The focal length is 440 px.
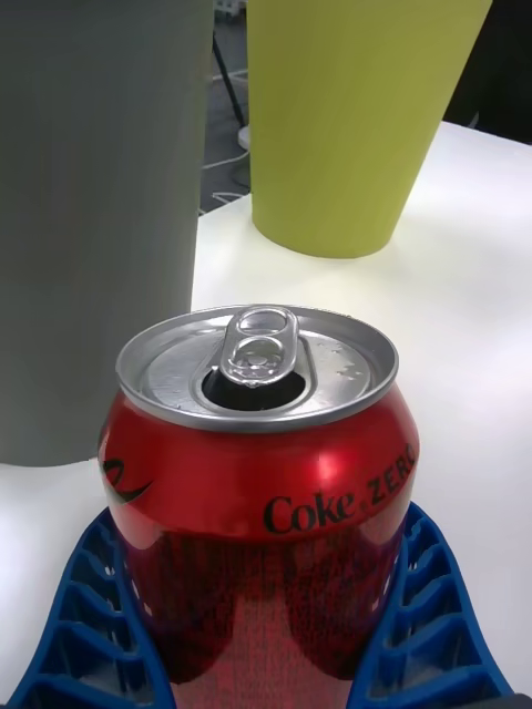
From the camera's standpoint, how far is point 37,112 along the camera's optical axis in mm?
130

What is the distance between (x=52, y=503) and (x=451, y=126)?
92.5cm

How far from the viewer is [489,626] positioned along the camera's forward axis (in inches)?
8.36

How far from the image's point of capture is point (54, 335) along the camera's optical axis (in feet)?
0.610

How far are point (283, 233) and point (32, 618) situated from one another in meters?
0.364

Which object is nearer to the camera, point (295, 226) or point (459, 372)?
point (459, 372)

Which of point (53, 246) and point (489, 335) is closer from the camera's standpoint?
point (53, 246)

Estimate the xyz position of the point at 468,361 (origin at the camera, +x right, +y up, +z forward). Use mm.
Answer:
(164, -4, 349)

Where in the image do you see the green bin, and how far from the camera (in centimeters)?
(344, 111), 33.3 centimeters

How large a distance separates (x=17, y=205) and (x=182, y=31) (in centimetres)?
7.9

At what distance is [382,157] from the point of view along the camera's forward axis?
36.5cm

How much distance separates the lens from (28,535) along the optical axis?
22.4cm

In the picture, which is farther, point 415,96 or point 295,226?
point 295,226

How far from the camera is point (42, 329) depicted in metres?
0.182

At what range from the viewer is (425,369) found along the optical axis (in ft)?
1.112

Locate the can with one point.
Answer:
(262, 489)

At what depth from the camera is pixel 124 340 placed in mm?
209

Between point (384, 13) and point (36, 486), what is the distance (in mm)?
365

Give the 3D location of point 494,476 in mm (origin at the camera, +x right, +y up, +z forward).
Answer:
(146, -76, 274)

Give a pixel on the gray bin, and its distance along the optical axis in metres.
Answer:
(99, 223), 0.162 metres
